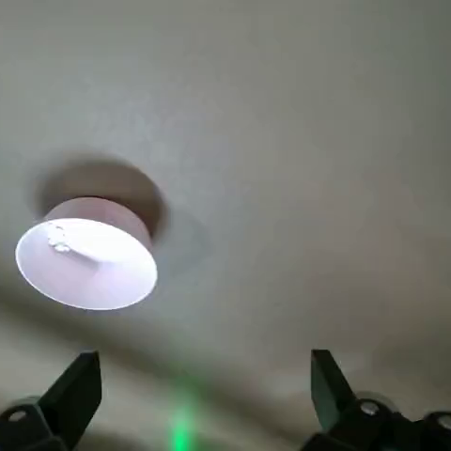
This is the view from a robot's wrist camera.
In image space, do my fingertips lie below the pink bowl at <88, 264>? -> Yes.
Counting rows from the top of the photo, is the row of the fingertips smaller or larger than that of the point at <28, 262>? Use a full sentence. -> The row number is larger for the fingertips.
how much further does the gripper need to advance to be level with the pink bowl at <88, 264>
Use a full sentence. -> Looking down the gripper's axis, the fingertips are behind the pink bowl at <88, 264> by 21.1 centimetres.
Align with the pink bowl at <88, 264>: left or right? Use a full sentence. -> The lateral correction needed for the pink bowl at <88, 264> is to the left.
